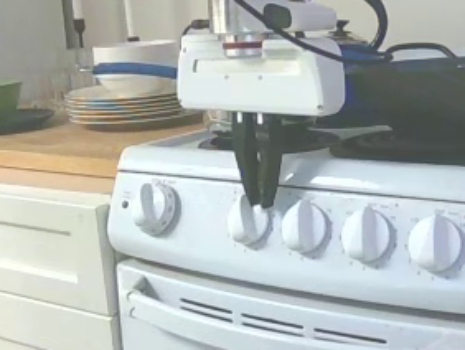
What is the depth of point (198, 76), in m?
0.691
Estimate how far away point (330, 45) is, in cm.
61.5
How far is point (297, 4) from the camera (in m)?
0.622
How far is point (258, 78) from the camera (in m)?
0.643
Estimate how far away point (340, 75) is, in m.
0.619
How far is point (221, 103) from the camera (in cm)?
67.5
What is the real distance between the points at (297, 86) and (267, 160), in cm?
9.3
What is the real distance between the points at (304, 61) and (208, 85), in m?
0.130
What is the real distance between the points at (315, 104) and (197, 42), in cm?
16.5
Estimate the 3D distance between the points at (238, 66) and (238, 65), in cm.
0.2
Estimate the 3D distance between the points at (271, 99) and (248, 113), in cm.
4.1
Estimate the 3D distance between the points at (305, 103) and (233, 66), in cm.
9.9
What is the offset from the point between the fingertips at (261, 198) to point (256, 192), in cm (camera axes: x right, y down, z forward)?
-0.4, -0.9, -1.2
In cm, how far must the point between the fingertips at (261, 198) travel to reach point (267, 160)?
4.6
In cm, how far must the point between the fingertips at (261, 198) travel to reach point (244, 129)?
7.5
